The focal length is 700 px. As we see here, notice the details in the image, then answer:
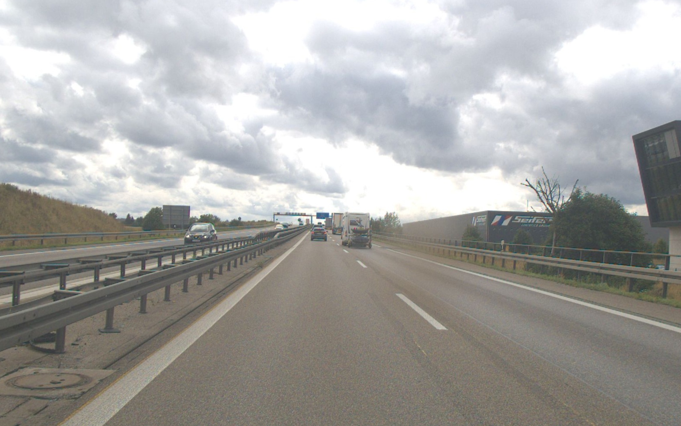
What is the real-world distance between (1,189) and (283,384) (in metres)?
69.1

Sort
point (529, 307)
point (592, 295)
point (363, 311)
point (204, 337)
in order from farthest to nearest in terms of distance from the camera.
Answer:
point (592, 295) → point (529, 307) → point (363, 311) → point (204, 337)

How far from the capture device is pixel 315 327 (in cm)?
1090

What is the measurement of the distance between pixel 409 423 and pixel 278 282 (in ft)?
46.6

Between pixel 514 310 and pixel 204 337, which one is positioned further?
pixel 514 310

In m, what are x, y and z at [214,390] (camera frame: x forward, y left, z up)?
(6.57, 1.19, -1.60)

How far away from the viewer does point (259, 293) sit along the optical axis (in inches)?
644

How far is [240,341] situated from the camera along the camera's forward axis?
371 inches

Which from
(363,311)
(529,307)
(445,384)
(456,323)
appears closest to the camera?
(445,384)

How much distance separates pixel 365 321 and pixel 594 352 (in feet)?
12.7

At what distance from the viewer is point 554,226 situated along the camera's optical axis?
34856 millimetres

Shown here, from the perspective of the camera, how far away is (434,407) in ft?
19.7

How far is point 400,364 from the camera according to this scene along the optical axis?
795cm

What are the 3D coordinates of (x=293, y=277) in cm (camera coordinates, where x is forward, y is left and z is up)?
(2152, 143, -189)

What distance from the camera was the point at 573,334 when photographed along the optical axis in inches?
412

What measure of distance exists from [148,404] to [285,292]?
10.4 meters

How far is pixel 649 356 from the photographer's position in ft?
28.7

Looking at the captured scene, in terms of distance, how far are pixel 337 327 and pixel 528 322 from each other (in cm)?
336

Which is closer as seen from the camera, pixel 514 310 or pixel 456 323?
pixel 456 323

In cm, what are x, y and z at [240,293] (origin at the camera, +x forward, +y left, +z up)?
(1631, 233, -178)

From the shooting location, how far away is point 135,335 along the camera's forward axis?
993 cm

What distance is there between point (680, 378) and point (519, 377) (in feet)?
5.71

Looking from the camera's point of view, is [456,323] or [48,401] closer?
[48,401]
